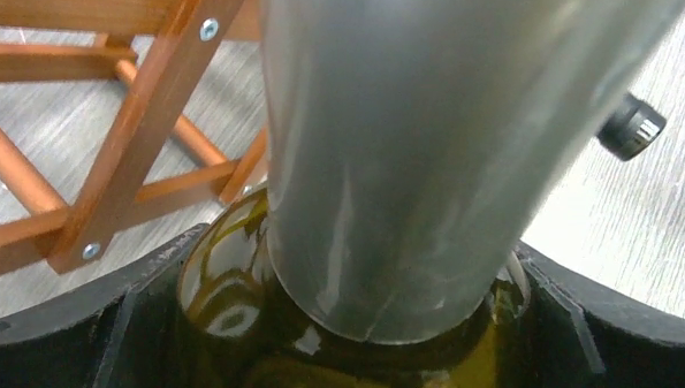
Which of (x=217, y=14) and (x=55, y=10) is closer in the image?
(x=55, y=10)

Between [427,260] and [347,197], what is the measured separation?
0.62 inches

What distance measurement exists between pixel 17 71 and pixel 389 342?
0.836 feet

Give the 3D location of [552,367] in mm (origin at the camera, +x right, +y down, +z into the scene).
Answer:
(41, 34, 96)

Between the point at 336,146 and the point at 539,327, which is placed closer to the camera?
the point at 336,146

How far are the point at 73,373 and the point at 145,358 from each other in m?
0.02

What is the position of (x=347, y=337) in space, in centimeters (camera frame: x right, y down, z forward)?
(0.1, 2.4, 8.4)

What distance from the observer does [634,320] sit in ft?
0.25

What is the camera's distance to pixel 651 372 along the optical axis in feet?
0.21

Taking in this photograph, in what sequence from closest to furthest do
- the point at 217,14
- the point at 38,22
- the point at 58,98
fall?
the point at 38,22 → the point at 217,14 → the point at 58,98

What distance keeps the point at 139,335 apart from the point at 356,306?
0.156 ft

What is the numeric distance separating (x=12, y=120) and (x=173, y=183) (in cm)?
13.9

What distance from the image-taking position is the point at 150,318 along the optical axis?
0.337 feet

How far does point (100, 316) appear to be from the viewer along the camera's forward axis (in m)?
0.09

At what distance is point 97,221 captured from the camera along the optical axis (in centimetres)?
18.6

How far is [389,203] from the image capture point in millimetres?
64

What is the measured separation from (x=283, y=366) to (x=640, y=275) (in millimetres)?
302

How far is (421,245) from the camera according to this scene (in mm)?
69

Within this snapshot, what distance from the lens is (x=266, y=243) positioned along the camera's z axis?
0.09 metres

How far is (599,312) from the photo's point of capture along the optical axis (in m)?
0.08

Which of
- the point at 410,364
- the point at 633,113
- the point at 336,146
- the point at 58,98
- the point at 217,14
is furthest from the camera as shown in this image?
the point at 58,98

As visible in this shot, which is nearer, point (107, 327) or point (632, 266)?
point (107, 327)

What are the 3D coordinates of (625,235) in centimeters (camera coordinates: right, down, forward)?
(18.5, 2.7, 31.9)
